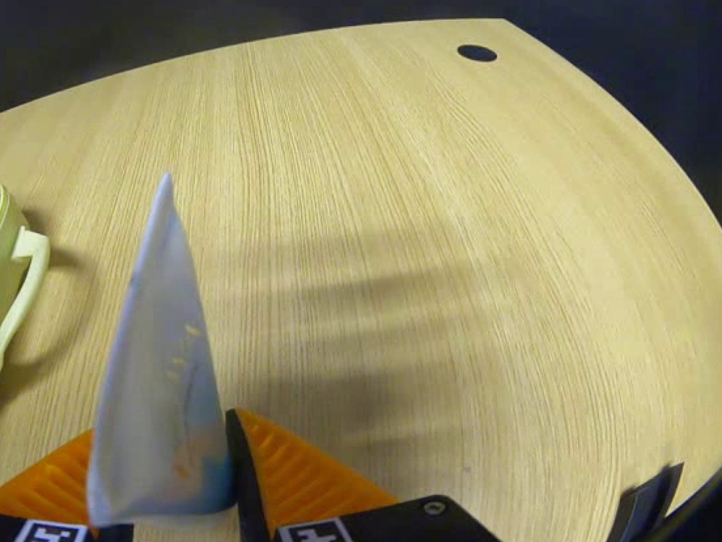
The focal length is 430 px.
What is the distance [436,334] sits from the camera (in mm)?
273

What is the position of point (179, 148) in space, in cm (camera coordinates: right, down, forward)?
(-18.1, -14.5, 38.5)

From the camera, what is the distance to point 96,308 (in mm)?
274

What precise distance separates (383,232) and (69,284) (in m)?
0.263

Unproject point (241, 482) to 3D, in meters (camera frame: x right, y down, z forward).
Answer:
(-0.027, 0.069, 0.103)

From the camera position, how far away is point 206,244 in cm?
31.3

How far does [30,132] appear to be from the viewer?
0.429 meters

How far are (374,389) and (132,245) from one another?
0.777 feet

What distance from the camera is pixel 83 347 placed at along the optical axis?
25.4 centimetres

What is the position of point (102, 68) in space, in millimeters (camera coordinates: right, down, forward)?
(-356, -351, 468)

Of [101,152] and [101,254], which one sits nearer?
[101,254]

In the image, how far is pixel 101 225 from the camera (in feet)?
1.070

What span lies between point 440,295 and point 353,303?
6.1cm

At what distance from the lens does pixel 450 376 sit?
0.257 metres

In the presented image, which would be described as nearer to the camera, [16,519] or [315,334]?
[16,519]

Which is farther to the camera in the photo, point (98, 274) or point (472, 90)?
point (472, 90)

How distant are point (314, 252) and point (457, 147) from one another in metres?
0.185

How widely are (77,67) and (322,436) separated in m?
0.636

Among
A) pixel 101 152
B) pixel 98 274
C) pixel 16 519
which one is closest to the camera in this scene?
pixel 16 519

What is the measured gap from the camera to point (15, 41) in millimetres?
356

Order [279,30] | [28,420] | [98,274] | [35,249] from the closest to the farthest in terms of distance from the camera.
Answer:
[28,420]
[35,249]
[98,274]
[279,30]

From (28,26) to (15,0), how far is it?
5.5 cm

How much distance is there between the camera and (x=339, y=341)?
26.9 centimetres
